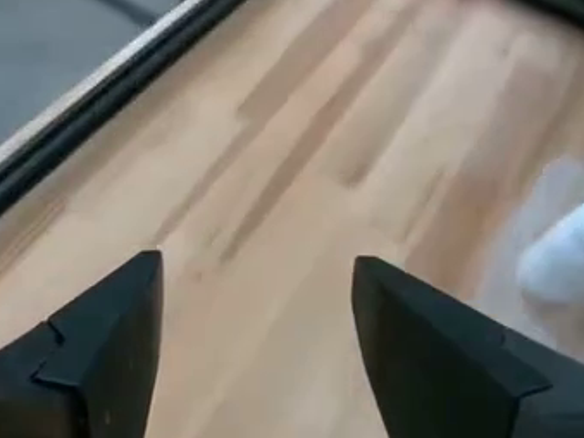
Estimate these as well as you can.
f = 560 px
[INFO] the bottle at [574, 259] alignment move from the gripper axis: right: 0.219 meters and down: 0.109 meters
